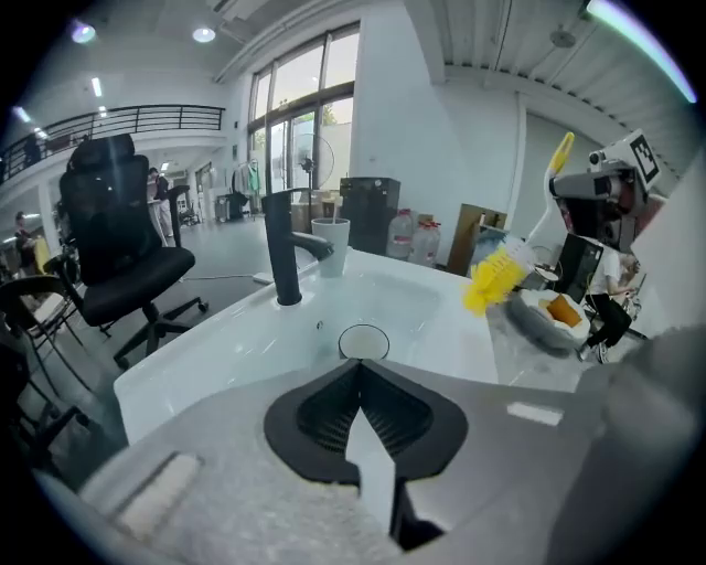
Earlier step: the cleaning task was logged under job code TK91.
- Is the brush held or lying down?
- Held up by a gripper
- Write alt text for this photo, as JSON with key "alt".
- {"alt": "Fisheye view over a gripper of a white sink with a black tap, a yellow brush held by another gripper, and a large room with an office chair behind."}
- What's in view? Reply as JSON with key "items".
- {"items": ["white sink", "black tap", "yellow-bristled brush", "cup", "black office chair", "large clear bottles", "black cabinet", "windows", "railing", "ceiling lights", "people", "grippers"]}
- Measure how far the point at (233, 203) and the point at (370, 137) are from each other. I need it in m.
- 3.76 m
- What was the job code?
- TK91
